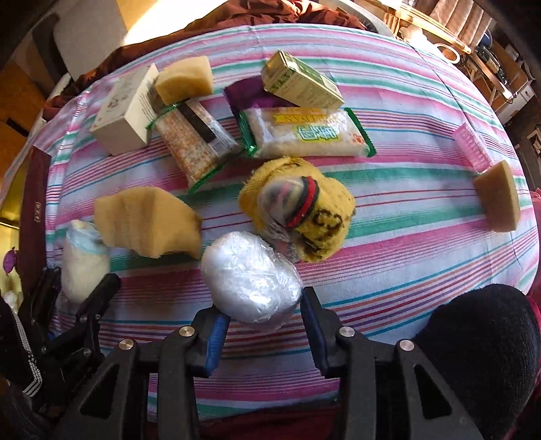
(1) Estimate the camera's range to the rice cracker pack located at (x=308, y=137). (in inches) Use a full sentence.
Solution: The camera sees the rice cracker pack located at (x=308, y=137) at a depth of 5.4in.
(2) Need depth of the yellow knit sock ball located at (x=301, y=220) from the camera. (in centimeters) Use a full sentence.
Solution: The yellow knit sock ball located at (x=301, y=220) sits 10.5cm from the camera.
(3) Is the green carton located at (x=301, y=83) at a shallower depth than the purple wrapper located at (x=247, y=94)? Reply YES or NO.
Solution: YES
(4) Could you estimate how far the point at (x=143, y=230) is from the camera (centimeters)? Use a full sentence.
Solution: Relative to the camera, the point at (x=143, y=230) sits at a depth of 9.9cm.
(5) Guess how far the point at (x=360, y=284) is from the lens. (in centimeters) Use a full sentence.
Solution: Relative to the camera, the point at (x=360, y=284) sits at a depth of 14.0cm.
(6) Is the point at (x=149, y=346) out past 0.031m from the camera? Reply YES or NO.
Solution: YES
